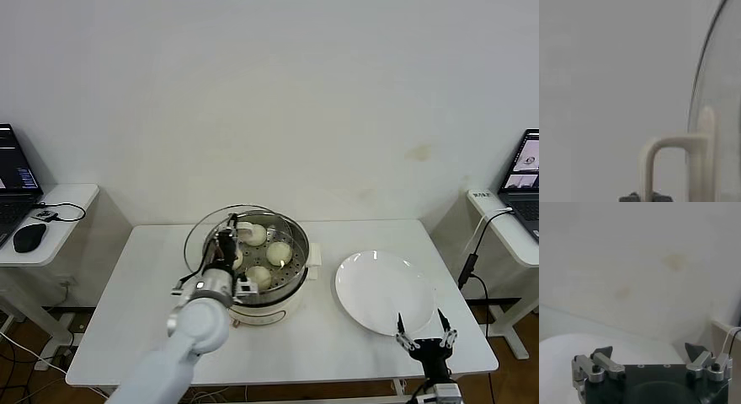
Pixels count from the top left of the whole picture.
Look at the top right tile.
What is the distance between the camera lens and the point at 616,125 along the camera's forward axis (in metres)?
0.514

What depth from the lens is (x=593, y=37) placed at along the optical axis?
52.6cm

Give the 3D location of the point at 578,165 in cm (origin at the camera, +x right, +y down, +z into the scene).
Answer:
(-10.2, 10.8, 50.8)

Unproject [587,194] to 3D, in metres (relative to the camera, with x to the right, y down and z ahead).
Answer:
(-0.088, 0.155, 0.504)

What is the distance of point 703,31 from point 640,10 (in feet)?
0.369

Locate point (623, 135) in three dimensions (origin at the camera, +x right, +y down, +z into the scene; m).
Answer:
(-0.027, 0.058, 0.513)

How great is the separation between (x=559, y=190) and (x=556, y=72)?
198 mm

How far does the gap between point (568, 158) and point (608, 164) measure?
6.7 centimetres

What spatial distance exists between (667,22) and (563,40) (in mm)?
176

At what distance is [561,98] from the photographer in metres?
0.518

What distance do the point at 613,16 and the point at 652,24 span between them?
6.6 centimetres

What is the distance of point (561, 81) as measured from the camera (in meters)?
0.520

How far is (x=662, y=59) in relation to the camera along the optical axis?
0.523 m

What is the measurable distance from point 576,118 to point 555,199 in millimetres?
140

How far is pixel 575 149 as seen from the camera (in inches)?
20.10

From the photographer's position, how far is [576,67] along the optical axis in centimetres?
52.2

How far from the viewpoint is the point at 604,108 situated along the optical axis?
51.7cm

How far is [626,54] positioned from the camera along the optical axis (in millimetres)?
524
